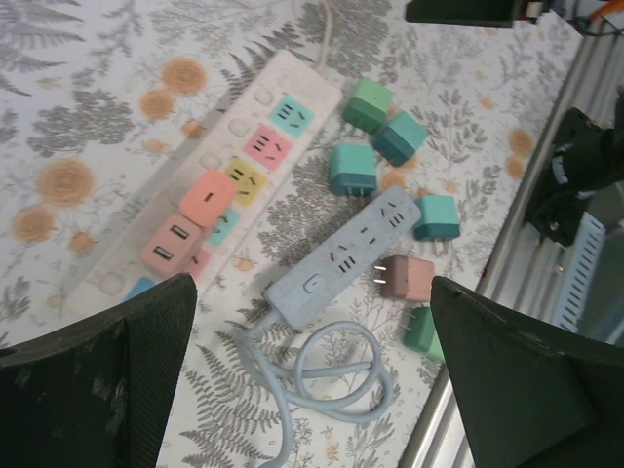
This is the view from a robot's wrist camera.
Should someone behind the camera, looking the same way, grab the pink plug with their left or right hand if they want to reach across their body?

right

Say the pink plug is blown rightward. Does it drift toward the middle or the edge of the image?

the middle

